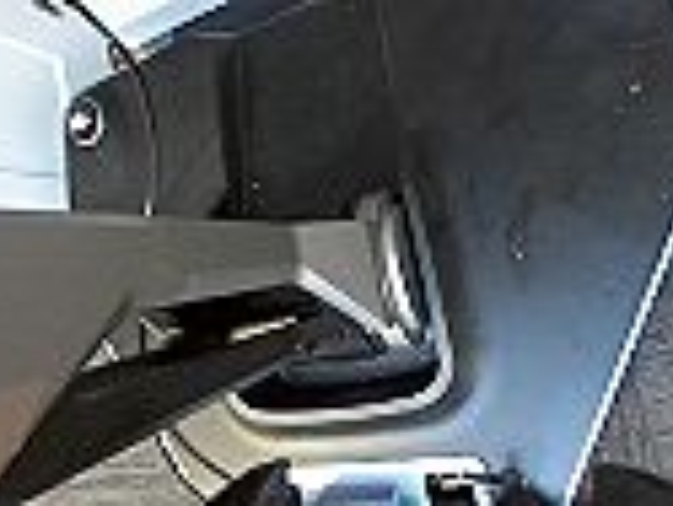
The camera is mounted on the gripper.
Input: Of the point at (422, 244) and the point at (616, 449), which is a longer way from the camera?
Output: The point at (616, 449).
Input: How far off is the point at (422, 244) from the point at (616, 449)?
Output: 18.4 inches.
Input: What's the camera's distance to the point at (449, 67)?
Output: 16.1 inches.
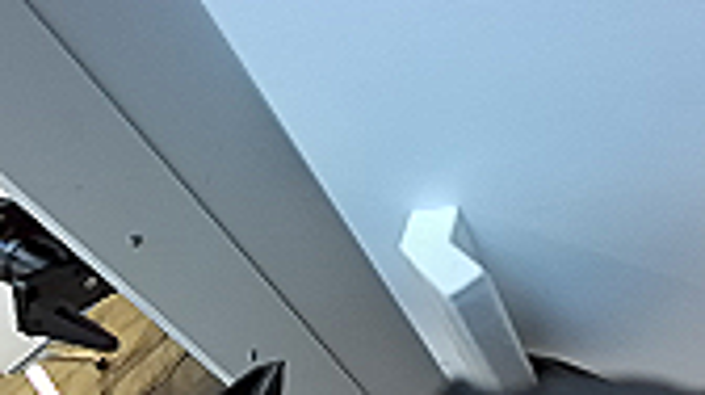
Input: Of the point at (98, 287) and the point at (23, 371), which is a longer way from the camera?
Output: The point at (23, 371).
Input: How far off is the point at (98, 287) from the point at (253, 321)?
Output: 5.7 inches.
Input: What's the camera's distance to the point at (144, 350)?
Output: 84.6 inches.
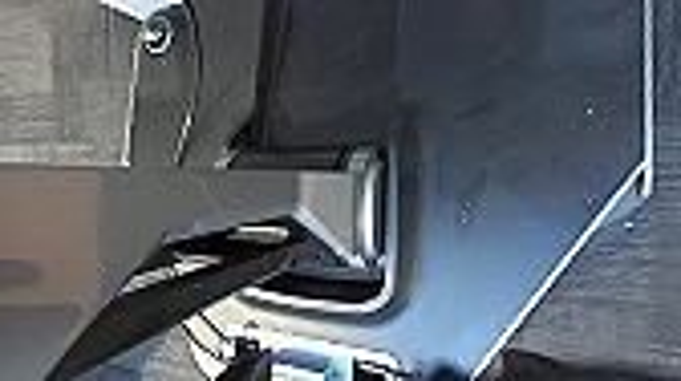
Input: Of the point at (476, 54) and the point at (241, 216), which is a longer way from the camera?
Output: The point at (476, 54).
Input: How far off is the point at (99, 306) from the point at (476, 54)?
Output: 15.6 inches.
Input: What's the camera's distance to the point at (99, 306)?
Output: 4.7 inches.
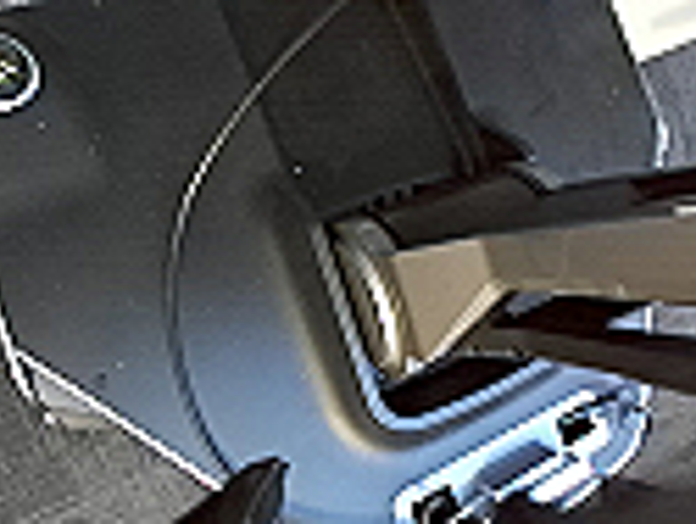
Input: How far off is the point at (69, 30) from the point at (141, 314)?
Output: 8.7 inches.
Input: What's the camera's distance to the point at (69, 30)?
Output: 14.8 inches.
